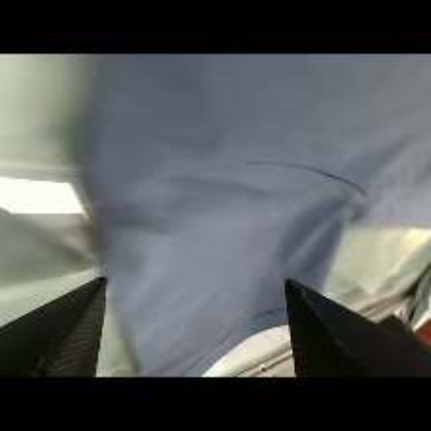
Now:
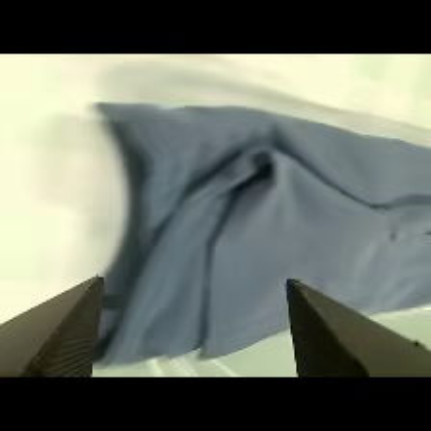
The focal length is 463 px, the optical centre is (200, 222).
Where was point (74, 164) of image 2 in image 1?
out of view
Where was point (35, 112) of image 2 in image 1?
out of view
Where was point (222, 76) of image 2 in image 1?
out of view
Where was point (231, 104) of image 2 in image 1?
out of view
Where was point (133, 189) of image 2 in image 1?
out of view
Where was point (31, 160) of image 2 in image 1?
out of view
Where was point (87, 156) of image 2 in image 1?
out of view
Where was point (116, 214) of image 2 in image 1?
out of view
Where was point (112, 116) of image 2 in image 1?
out of view
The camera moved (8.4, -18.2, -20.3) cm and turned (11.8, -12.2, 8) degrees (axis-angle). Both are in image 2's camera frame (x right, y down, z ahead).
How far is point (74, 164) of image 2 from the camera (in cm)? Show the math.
Same point in image 1: out of view, so can't triangulate
Depth by eye ≈ 24.0 cm
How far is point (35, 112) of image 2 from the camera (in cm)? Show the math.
Same point in image 1: out of view, so can't triangulate
Depth by eye ≈ 21.9 cm
